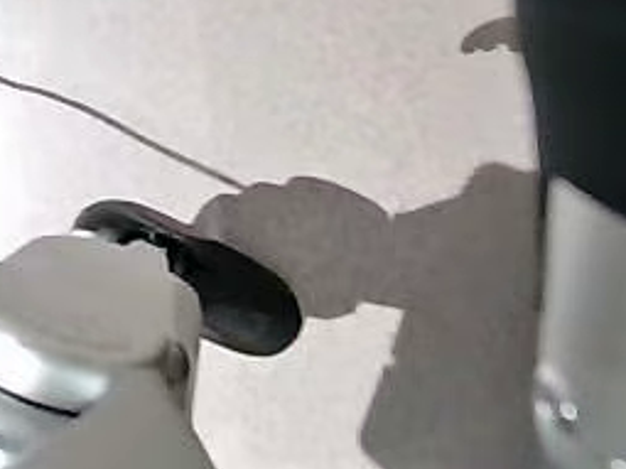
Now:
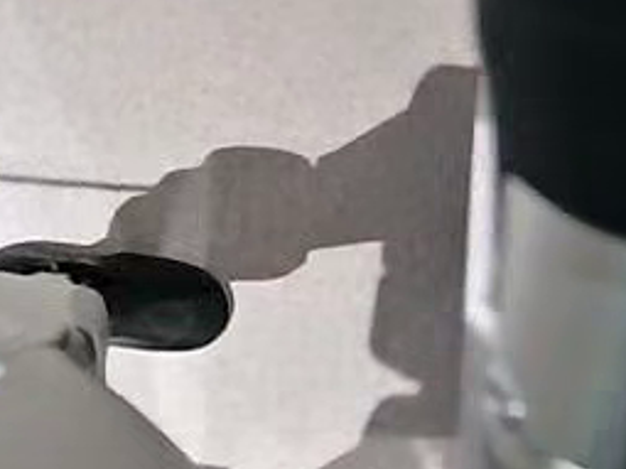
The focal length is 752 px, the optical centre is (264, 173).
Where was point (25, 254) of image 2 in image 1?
[131, 215]
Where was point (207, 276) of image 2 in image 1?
[285, 286]
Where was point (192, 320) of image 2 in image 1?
[264, 328]
